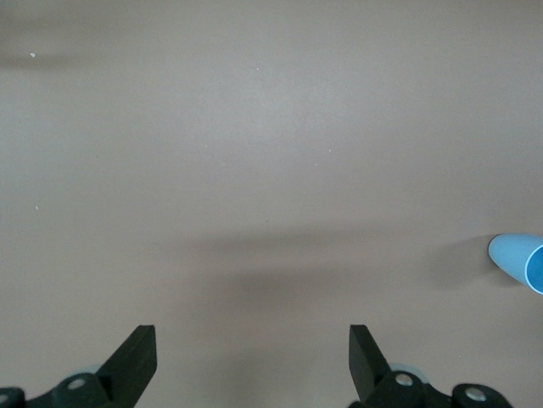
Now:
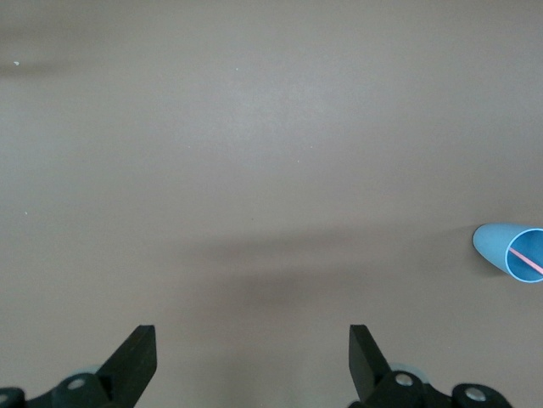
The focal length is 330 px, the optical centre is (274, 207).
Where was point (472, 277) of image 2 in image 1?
[486, 286]
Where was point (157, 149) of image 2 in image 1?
[172, 147]
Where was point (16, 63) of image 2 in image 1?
[32, 55]
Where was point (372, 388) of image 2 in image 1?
on the gripper
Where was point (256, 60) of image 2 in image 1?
[277, 60]
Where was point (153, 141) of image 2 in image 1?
[168, 139]
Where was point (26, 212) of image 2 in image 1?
[36, 208]
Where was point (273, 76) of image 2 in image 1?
[294, 77]
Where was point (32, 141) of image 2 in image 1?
[45, 135]
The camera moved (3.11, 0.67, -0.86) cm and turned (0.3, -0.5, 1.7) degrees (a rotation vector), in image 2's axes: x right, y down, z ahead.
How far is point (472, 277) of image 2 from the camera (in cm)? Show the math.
Match in image 1: (486, 286)
Lens distortion: small
Without the rotation = (486, 286) rotated by (-0.3, 0.5, -1.7) degrees = (493, 282)
Disparity in x = 493 - 472 = 21 px
Pixels from centre = 493 - 274 = 219 px
Depth = (focal length × move right - pixels from centre × move ahead) / disparity = (330 × 3.11 - 219 × (-0.86)) / 21 = (1026.3 - (-188.34)) / 21 = 1214.64 / 21 = 57.8 cm
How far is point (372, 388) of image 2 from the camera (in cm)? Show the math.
Match in image 1: it moves with the camera, so can't triangulate
Depth by eye ≈ 11.4 cm
